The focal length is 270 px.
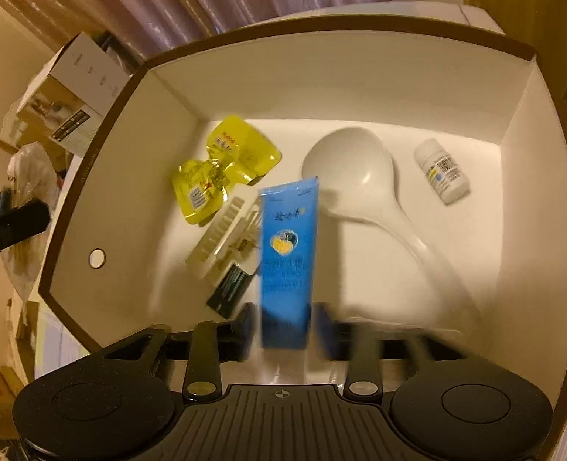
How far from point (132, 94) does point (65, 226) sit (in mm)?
138

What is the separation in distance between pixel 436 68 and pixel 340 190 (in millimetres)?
122

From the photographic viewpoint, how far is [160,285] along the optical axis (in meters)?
0.258

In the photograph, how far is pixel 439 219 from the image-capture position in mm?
189

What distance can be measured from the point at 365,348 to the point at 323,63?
0.195 m

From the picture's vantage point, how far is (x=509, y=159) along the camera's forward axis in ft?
0.541

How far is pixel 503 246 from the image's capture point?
0.535ft

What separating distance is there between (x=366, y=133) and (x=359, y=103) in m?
0.036

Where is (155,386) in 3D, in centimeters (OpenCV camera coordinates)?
(-3.0, 3.6, 5.3)

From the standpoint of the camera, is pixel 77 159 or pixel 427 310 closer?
pixel 427 310

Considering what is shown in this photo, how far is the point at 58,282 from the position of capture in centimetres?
17.6

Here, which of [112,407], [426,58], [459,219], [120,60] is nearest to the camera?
[112,407]

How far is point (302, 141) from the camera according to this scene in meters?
0.252

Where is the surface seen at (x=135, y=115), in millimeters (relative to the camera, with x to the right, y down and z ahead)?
(-143, -114, 227)

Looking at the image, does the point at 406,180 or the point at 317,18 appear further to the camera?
the point at 406,180

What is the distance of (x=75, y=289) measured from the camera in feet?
0.627

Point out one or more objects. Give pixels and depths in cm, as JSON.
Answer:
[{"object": "dark packet", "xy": [231, 290], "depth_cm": 21.7}, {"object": "white spoon", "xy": [357, 172], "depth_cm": 20.7}, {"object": "white comb", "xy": [224, 234], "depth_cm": 21.4}, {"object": "box", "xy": [342, 79], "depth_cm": 19.4}, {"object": "small bottle", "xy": [441, 172], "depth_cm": 17.5}, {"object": "blue tube", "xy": [288, 253], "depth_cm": 13.4}]

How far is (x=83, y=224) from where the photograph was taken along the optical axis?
200 millimetres
